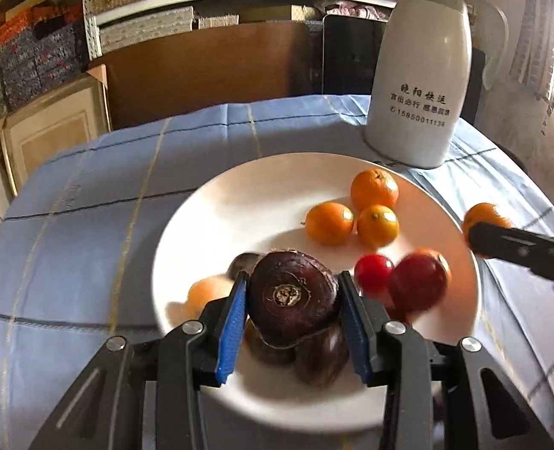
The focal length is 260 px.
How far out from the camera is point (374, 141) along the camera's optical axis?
0.351m

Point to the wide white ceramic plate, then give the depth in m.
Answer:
[229,207], 0.246 m

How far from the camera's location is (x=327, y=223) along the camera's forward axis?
0.207 meters

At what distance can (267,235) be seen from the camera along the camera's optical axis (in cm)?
23.5

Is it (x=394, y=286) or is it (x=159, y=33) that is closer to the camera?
(x=394, y=286)

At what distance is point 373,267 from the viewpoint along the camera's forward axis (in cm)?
17.7

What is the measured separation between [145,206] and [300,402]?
255mm

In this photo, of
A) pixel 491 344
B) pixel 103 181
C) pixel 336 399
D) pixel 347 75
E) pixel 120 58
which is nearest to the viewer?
pixel 336 399

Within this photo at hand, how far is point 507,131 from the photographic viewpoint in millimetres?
923

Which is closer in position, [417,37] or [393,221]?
[393,221]

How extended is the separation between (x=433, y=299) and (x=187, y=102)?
3.400ft

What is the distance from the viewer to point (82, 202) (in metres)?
0.284

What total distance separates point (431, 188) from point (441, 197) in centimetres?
2.0

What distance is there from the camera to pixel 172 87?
2.795 feet

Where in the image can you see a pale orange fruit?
(205, 294)

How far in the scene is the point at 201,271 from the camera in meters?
0.201

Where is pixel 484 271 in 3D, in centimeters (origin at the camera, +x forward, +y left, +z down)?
(19.9, -20.7, 5.0)

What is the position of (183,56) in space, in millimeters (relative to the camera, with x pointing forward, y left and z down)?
(793, 364, -629)

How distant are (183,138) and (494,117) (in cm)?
152.0
